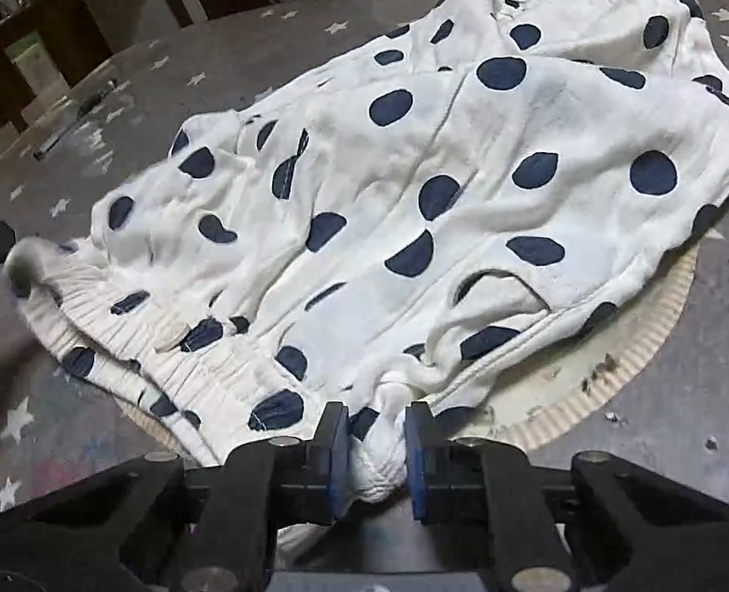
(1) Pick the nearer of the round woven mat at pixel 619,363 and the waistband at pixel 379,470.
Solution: The waistband, I think.
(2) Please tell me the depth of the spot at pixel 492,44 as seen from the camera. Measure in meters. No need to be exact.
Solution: 0.28 meters or so.
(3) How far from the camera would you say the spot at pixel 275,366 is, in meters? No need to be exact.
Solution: Depth: 0.18 meters.
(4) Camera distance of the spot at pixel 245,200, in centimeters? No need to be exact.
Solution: About 26 centimeters from the camera.
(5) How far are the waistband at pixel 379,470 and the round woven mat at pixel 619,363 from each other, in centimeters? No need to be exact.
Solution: Close to 9 centimeters.
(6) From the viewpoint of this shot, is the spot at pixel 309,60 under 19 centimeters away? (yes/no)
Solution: no
